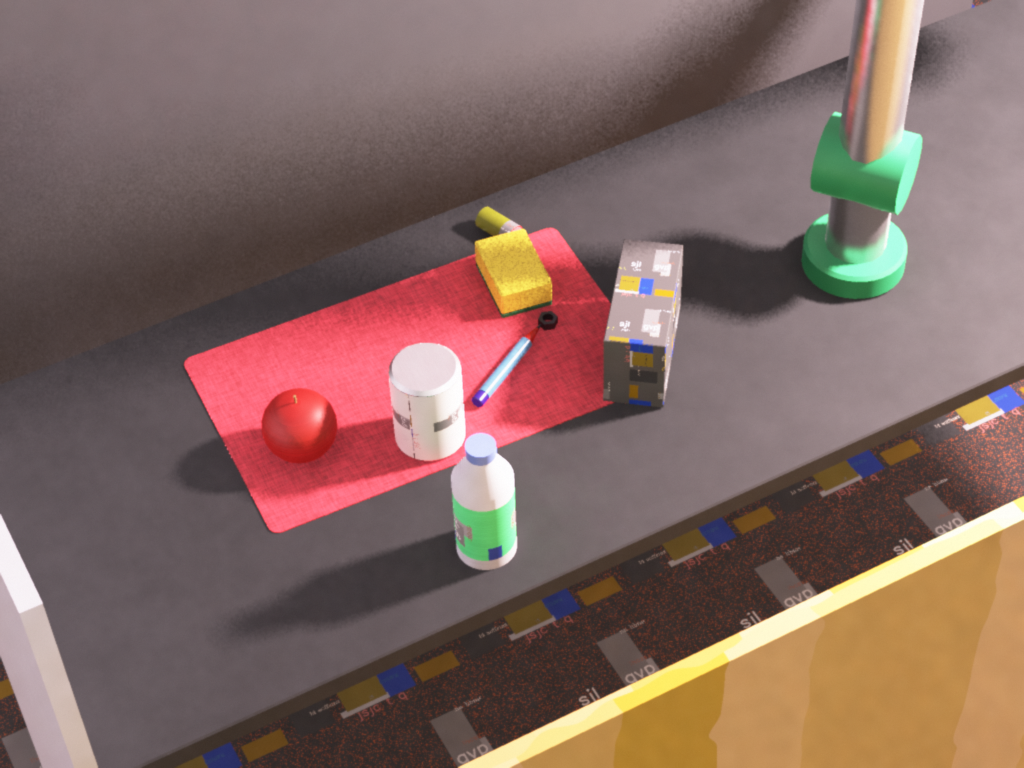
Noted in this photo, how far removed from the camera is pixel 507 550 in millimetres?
2046

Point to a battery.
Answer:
(495, 222)

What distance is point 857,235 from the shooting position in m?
2.248

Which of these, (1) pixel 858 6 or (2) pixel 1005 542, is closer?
(2) pixel 1005 542

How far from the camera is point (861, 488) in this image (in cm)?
329.7

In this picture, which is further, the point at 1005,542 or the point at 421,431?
the point at 421,431

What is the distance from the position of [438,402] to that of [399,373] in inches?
1.96

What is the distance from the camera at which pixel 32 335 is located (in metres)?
2.524

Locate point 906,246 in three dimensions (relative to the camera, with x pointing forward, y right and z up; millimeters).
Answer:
(2300, 442, 154)

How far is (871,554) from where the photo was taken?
3.209m

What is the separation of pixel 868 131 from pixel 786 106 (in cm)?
38.3

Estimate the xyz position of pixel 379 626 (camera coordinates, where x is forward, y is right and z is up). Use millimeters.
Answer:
(2013, -130, -238)

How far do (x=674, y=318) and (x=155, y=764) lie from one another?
0.723m

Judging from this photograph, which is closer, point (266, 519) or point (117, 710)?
point (117, 710)

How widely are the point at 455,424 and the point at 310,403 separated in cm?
15.1

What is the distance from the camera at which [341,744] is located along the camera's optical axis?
3.005 meters

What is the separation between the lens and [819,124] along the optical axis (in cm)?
248.9

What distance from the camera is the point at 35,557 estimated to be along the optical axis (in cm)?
208.2

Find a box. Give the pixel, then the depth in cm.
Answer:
(642,323), 214.1 cm
